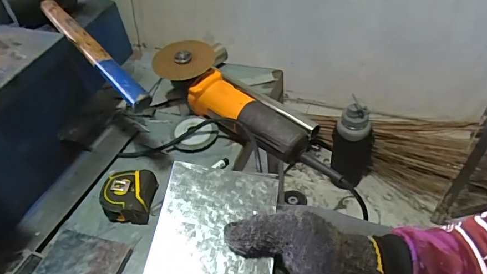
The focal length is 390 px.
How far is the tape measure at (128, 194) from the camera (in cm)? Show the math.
Opposite edges: (99, 196), (154, 196)
Actual span ≈ 7.8 cm
Span in pixels = 154 − 99 = 55 px
Depth = focal length × actual span ÷ span in pixels = 390 × 7.8 ÷ 55 = 55.3 cm
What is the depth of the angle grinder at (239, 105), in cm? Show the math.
Opposite edges: (162, 48), (346, 188)
Actual span ≈ 36.3 cm
Span in pixels = √((346 − 162)² + (188 − 48)²) = 231 px
Depth = focal length × actual span ÷ span in pixels = 390 × 36.3 ÷ 231 = 61.3 cm
